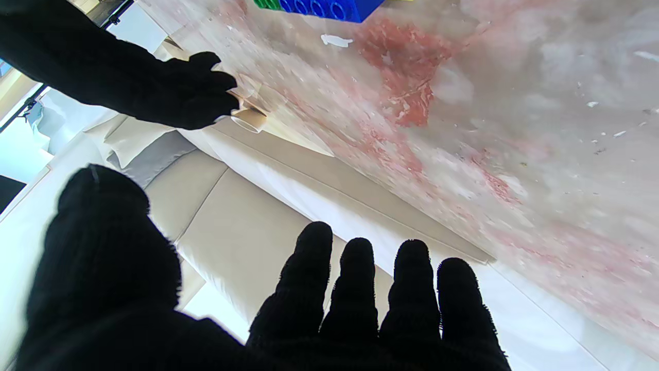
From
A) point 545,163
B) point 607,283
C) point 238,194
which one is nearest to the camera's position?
point 545,163

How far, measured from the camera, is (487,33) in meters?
0.137

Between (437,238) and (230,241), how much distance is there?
0.399m

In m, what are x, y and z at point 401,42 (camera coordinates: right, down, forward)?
(0.044, -0.095, 0.181)

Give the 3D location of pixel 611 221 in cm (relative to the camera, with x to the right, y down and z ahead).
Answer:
(18.7, 2.1, 18.6)

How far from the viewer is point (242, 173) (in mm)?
630

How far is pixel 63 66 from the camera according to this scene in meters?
0.176

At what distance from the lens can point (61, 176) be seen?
827 mm

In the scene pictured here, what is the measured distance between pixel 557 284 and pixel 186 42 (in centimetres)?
79.1

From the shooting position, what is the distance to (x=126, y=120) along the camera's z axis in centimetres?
85.9

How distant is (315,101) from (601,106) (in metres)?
0.302

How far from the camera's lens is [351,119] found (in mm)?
346

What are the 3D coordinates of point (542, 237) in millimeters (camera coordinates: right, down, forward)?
(200, 45, 267)

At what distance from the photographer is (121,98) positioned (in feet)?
0.647

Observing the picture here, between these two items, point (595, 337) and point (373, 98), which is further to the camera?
point (595, 337)

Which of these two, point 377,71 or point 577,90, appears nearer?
point 577,90

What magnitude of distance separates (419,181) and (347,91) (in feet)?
0.506

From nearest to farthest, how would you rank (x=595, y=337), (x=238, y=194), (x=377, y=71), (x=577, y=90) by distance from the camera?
1. (x=577, y=90)
2. (x=377, y=71)
3. (x=595, y=337)
4. (x=238, y=194)

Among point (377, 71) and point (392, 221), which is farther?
point (392, 221)

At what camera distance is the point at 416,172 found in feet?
1.140

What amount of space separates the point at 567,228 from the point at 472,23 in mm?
189

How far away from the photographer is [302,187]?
1.876 feet

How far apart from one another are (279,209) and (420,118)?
0.403 meters
